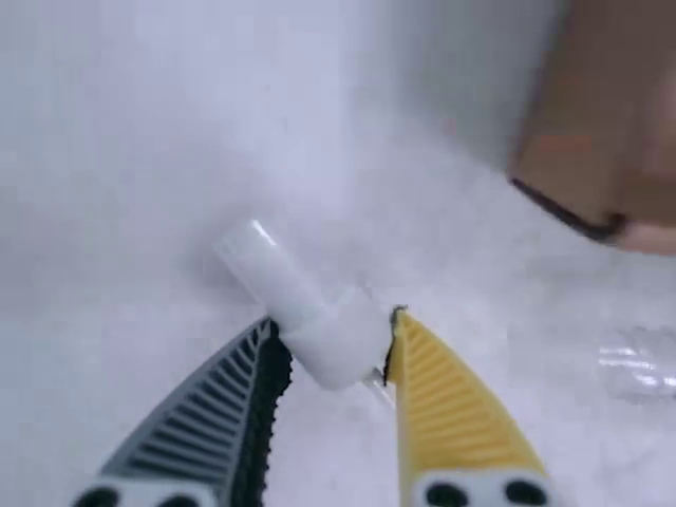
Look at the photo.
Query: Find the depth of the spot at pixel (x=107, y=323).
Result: 14.3 centimeters.
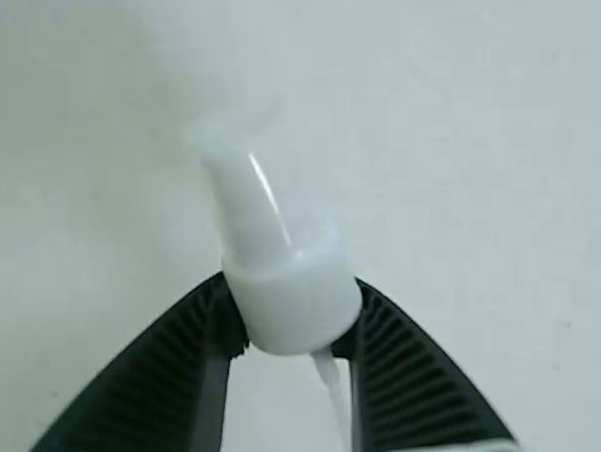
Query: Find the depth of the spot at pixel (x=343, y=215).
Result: 17.8 centimeters.
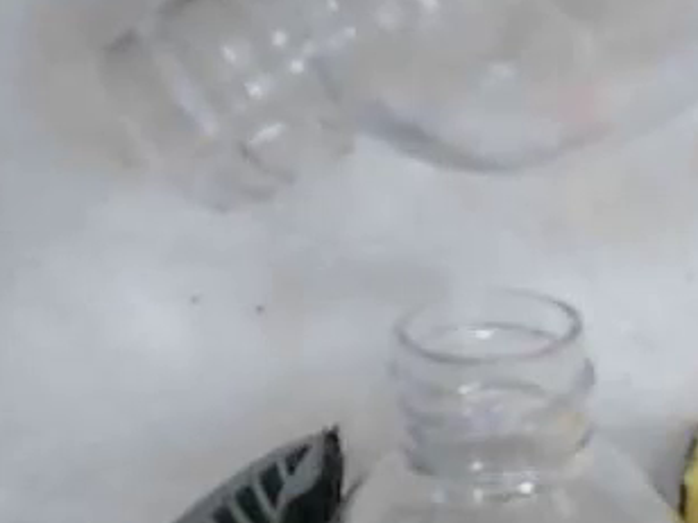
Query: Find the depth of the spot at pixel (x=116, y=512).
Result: 13.7 centimeters.
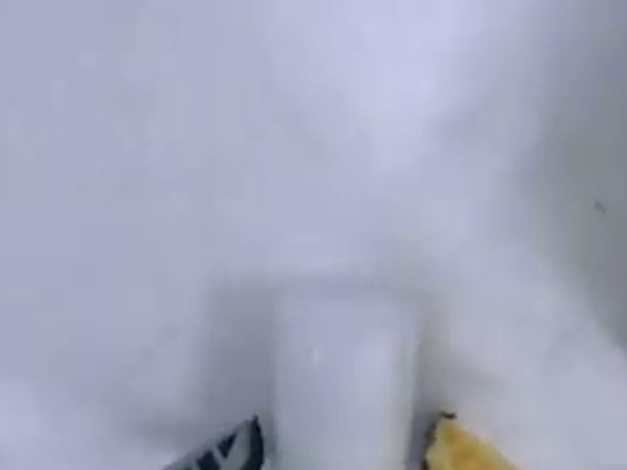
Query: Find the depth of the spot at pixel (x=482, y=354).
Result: 12.7 centimeters.
